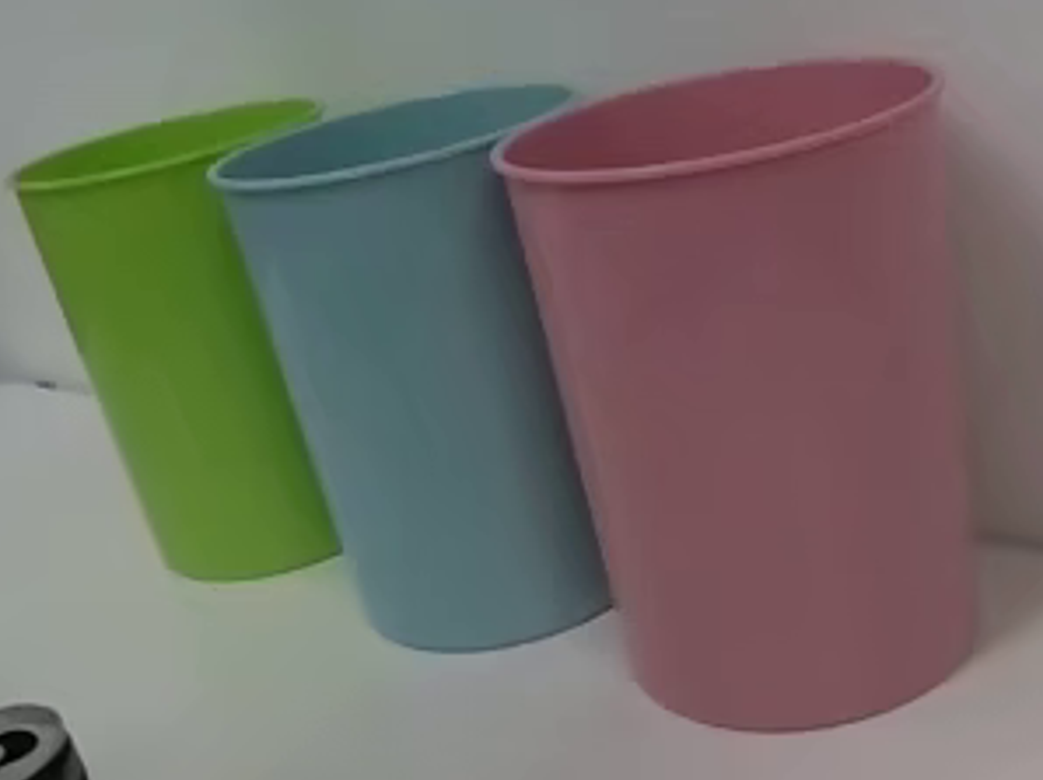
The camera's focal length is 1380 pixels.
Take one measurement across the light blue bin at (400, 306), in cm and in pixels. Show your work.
Physical span ≈ 26.5 cm
Edge pixels: (385, 106), (493, 645)
Span in the image = sqrt((493 - 385)^2 + (645 - 106)^2) = 550 px
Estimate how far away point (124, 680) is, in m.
0.658
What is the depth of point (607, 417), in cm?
48.8
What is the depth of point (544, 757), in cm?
53.8
